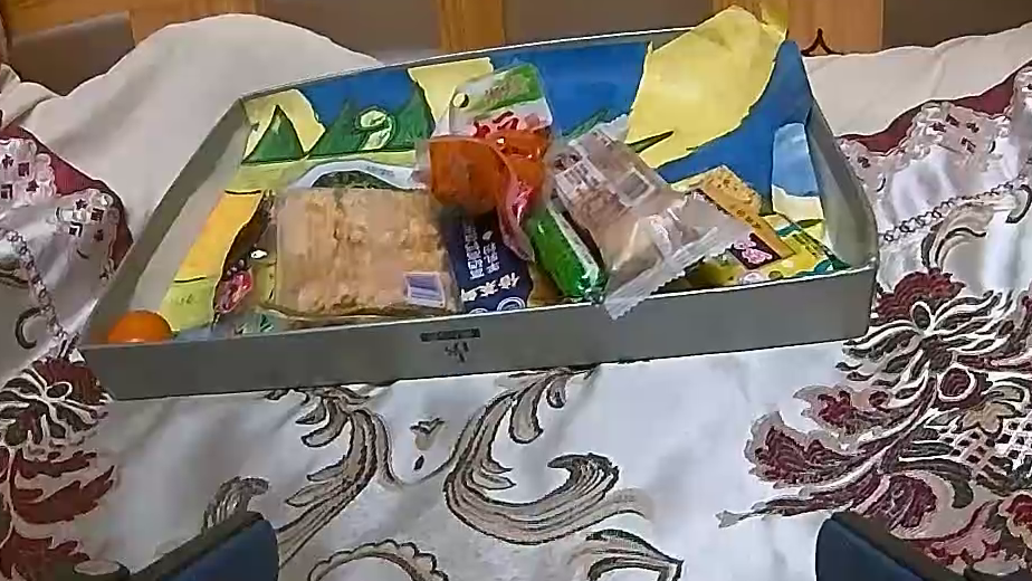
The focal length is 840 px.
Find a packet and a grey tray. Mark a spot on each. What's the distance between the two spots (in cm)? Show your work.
Packet: pixel (354, 250), depth ≈ 35.7 cm
Grey tray: pixel (819, 306), depth ≈ 30.7 cm
Difference across the image ≈ 18.9 cm
Depth difference = 35.7 - 30.7 = 5.0 cm
Straight-line distance = √(difference across the image² + depth difference²) = √(18.9² + 5.0²) = 19.6 cm
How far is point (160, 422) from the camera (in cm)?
32.5
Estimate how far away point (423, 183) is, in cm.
44.3
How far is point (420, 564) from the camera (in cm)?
24.4
